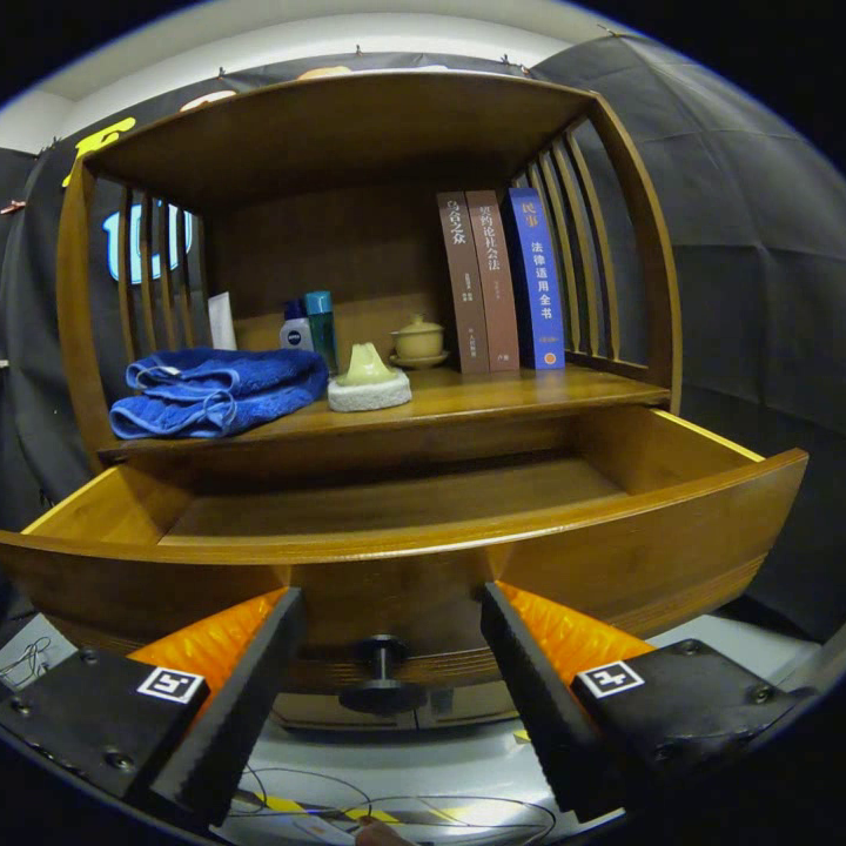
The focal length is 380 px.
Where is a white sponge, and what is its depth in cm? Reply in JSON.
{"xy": [363, 397], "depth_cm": 31.4}
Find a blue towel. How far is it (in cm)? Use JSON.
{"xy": [217, 391], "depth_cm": 30.4}
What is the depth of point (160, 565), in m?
0.13
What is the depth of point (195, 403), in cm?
29.6
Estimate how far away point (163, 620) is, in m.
0.14
